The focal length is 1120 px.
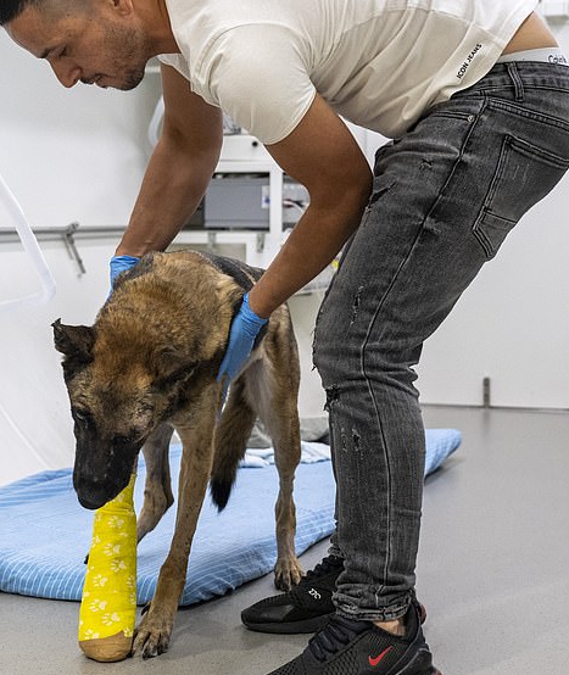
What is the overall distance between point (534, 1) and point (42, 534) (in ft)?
5.85

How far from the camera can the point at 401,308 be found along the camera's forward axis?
1.95 meters

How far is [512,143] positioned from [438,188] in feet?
0.51

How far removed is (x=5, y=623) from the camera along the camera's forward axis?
2.44m

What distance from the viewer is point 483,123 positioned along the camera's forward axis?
6.37ft

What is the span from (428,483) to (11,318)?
1489 millimetres

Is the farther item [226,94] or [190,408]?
[190,408]

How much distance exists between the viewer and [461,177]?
1.94 m

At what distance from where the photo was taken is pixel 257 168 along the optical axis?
463 cm

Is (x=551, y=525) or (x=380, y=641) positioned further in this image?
(x=551, y=525)

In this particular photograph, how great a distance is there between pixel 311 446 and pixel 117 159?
134 centimetres

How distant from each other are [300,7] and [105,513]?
110 cm

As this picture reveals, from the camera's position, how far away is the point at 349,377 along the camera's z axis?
6.44 ft

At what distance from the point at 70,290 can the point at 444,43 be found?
7.79 ft

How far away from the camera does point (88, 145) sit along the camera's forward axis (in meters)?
4.16

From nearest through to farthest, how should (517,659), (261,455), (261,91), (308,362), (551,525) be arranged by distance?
1. (261,91)
2. (517,659)
3. (551,525)
4. (261,455)
5. (308,362)

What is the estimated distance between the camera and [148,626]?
7.48ft

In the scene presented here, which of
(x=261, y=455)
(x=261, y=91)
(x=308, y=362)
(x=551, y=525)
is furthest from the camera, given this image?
(x=308, y=362)

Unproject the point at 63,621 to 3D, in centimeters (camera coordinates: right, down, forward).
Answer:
(-48, 61, 244)

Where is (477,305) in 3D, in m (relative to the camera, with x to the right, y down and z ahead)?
(0.94, -0.16, 5.52)

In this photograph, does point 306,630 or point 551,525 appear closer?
point 306,630

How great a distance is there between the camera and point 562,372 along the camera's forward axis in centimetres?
544

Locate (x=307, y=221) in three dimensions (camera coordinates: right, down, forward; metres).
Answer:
(0.04, -0.20, 1.96)
